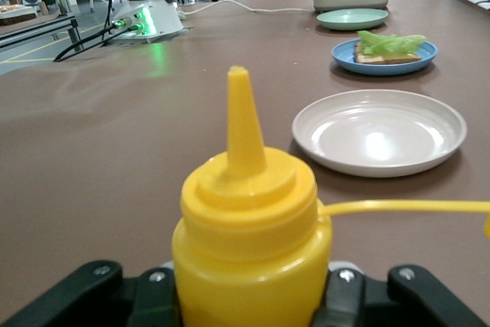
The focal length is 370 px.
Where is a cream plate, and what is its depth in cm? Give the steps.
Pixel: (364, 133)
Edges: (292, 133), (466, 133)
Size in the image = 466 − 292 = 174 px
Physical size ≈ 19.2 cm
Depth = focal length × physical size ÷ size in the image = 370 × 19.2 ÷ 174 = 40.8 cm
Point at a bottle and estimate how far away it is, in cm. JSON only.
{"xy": [251, 243], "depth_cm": 8.9}
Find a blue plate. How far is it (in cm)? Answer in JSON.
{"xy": [343, 51], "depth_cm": 73.7}
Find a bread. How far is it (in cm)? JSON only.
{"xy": [396, 57], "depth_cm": 65.5}
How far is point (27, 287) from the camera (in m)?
0.285
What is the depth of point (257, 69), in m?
0.740
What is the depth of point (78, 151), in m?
0.484
